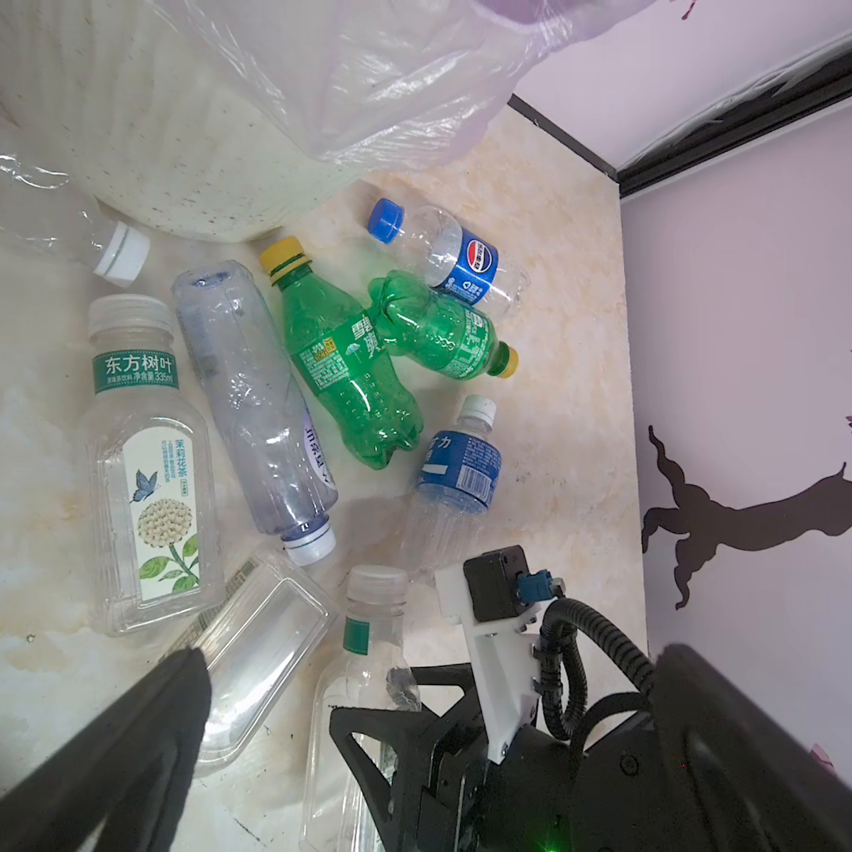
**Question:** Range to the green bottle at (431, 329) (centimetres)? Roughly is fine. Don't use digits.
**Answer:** thirty-eight centimetres

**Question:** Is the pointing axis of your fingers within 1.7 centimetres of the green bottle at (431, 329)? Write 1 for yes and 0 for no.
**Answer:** 0

